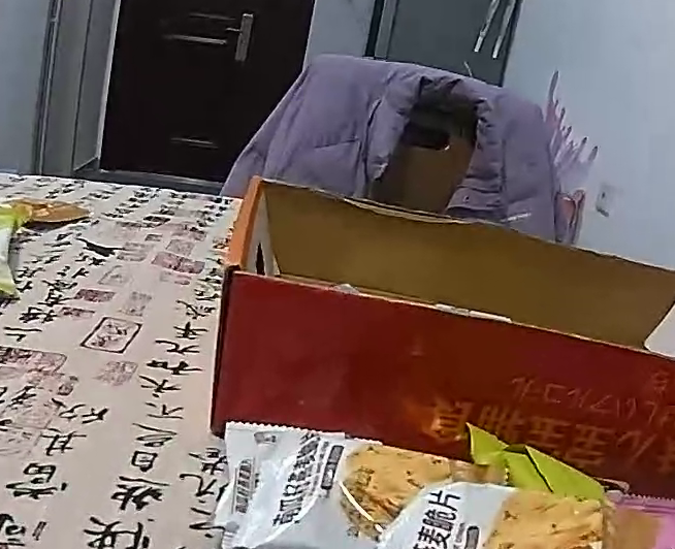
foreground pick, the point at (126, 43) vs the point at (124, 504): the point at (124, 504)
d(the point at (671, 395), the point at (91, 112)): 4.53 m
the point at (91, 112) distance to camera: 4.42 m
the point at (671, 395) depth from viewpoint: 0.31 m
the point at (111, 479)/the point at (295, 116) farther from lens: the point at (295, 116)
